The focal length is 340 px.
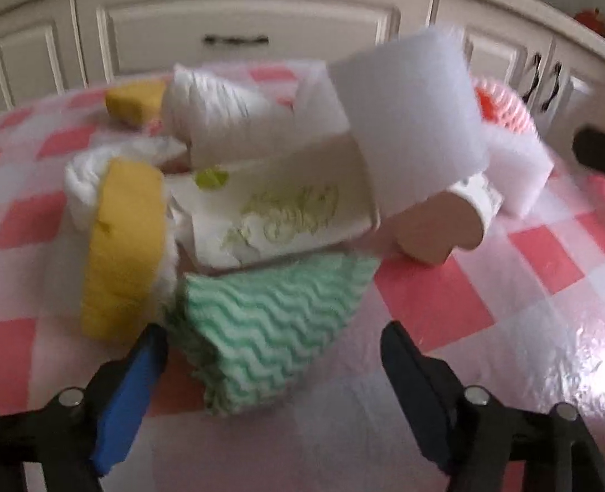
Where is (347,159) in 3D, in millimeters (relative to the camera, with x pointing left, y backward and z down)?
(-20, -151, -39)

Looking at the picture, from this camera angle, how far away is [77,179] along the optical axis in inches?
5.49

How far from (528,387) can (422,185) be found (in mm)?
115

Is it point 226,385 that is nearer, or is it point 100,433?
point 100,433

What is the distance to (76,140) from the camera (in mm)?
255

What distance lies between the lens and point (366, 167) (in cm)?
14.6

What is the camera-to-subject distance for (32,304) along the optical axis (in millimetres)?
137

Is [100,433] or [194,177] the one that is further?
[194,177]

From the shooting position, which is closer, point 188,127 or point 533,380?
point 533,380

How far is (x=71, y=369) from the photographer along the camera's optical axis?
11.9 centimetres

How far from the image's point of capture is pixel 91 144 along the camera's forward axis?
25.0 centimetres

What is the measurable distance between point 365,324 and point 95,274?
116 mm

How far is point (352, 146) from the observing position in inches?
5.78

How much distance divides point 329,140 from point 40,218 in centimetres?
19.2

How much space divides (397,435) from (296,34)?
2.158ft

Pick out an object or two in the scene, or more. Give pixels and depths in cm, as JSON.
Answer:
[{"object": "thick yellow sponge", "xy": [125, 251], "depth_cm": 9.8}, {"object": "folded green-and-white wavy cloth", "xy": [270, 325], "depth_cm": 9.9}]

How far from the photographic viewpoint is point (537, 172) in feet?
0.659

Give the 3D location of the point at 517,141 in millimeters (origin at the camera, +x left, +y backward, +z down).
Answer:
(-157, -206, -74)
